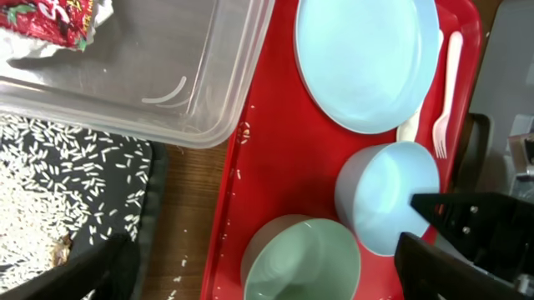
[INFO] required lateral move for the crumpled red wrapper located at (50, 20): left
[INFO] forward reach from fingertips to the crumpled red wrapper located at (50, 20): 10 centimeters
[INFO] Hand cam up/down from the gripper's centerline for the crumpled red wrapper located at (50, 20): up
